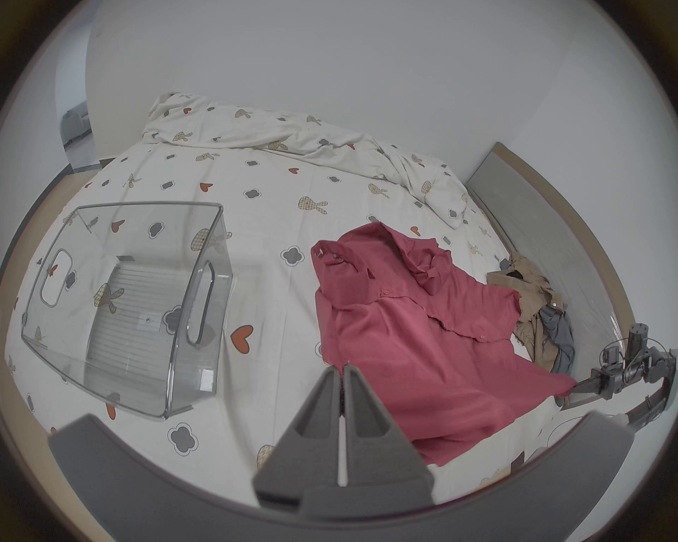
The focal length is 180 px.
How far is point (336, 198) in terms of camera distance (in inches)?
20.48

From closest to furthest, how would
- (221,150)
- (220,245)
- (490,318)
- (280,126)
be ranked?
(220,245)
(490,318)
(221,150)
(280,126)

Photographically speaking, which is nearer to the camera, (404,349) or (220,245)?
(220,245)

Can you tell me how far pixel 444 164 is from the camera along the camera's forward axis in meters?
0.896

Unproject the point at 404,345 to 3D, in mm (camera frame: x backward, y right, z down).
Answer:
(-302, 117, 131)

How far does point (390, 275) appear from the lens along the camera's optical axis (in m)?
0.385

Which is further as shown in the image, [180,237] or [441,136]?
[441,136]

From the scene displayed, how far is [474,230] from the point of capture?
28.08 inches

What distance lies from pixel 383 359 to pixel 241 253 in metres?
0.315

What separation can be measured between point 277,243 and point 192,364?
0.276 m

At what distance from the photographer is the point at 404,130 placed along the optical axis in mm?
836

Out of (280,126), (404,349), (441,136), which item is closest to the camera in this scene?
(404,349)

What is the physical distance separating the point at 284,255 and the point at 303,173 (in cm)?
34.9

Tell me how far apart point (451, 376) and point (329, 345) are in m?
0.218

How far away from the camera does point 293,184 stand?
50.4cm

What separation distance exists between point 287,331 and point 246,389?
0.107 m

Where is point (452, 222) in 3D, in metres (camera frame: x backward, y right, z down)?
(-0.626, 0.440, -0.191)

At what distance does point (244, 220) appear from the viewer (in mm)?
378

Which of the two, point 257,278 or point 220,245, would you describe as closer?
point 220,245

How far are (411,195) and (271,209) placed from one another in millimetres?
554

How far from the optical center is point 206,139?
52.2 centimetres

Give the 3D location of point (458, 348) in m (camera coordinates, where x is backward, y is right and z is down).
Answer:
(-0.339, 0.261, 0.166)

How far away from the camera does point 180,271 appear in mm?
270
